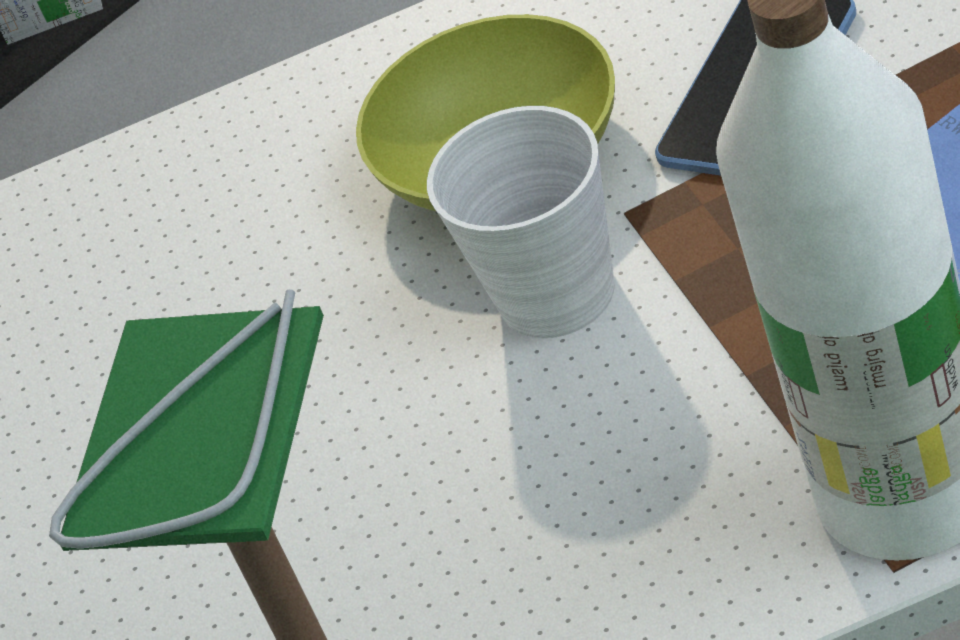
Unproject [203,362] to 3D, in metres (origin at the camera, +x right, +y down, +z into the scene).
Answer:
(-0.116, 0.018, 1.216)

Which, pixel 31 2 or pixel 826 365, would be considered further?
pixel 31 2

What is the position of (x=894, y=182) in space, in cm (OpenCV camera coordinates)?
(17.0, -5.6, 119.1)

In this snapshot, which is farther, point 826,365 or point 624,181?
point 624,181

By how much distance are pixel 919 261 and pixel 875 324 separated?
33mm

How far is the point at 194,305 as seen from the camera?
1.600 meters

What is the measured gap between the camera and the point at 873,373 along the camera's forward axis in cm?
125.8

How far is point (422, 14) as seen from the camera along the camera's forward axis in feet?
5.651

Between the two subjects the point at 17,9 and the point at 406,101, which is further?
the point at 17,9

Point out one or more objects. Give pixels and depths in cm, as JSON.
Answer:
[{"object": "bottle", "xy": [850, 278], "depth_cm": 121.7}]

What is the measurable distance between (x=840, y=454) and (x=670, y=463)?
14.3cm

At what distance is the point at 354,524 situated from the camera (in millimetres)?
1458

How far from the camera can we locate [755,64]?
1185mm

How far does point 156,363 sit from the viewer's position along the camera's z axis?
48.17 inches

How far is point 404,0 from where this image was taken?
2.729 metres

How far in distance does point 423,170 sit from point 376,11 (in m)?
1.134

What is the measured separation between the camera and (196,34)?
2777 millimetres

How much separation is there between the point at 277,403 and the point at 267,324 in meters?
0.047
